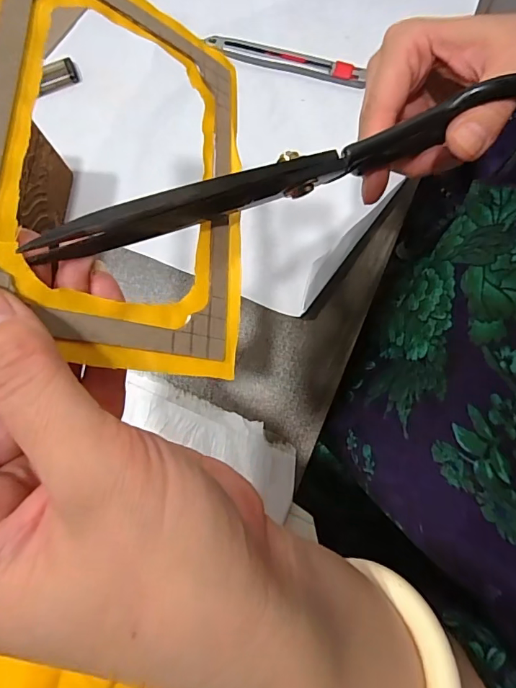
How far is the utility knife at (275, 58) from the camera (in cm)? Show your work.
Edge pixels: (205, 41), (365, 78)
Actual size across the line of sight ≈ 14.0 cm
Apparent size = √((365 − 205)² + (78 − 41)²) = 164 px
Focal length ≈ 460 px
Distance from the camera = focal length × actual size / apparent size = 460 × 14.0 / 164 = 39.3 cm
